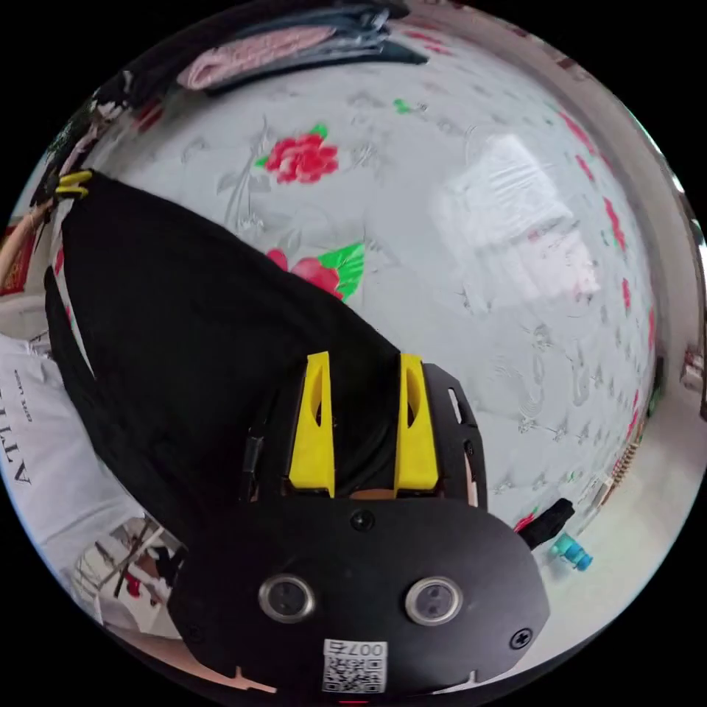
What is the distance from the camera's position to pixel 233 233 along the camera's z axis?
175 millimetres

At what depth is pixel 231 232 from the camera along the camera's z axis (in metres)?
0.17
